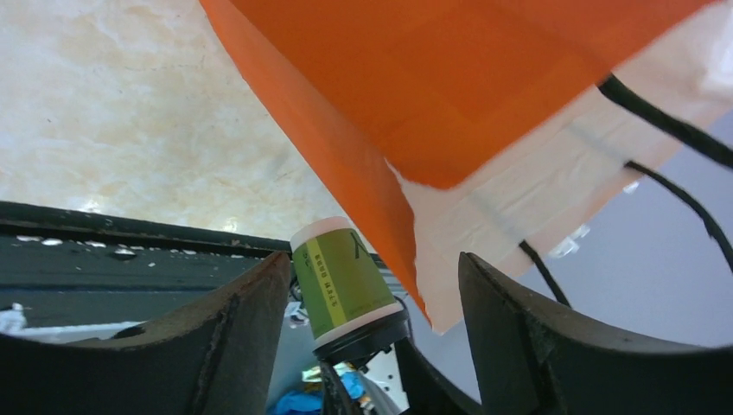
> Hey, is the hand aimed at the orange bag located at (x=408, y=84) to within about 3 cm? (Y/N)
N.
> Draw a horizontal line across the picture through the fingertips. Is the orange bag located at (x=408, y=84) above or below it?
Above.
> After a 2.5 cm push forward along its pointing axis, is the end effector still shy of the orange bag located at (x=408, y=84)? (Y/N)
N.
